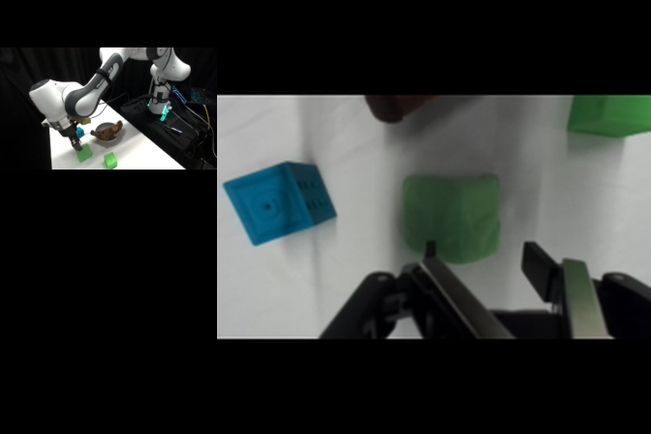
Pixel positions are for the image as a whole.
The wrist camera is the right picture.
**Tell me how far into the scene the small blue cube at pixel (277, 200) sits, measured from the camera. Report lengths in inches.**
7.7

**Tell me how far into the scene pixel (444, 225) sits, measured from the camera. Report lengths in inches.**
8.5

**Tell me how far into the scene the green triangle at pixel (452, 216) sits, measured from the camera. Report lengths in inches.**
8.4

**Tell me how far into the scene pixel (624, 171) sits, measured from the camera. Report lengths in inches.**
9.9

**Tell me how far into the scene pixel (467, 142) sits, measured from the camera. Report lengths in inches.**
9.4

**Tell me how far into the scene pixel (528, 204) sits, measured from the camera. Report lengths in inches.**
10.0

